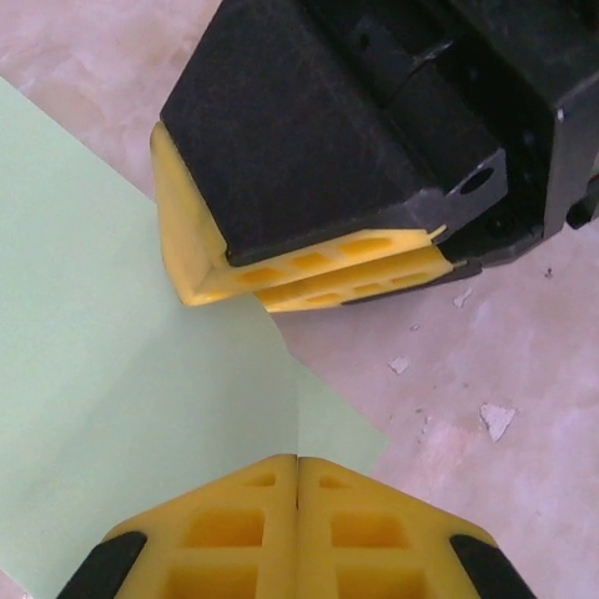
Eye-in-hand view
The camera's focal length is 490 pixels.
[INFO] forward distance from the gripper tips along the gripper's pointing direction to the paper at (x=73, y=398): 1.9in
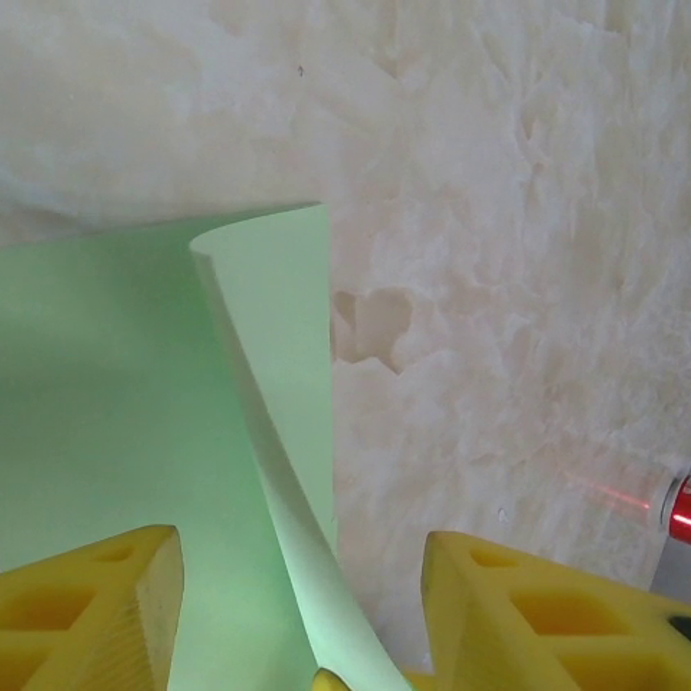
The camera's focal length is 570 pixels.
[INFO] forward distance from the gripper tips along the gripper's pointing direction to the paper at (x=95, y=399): 1.5in
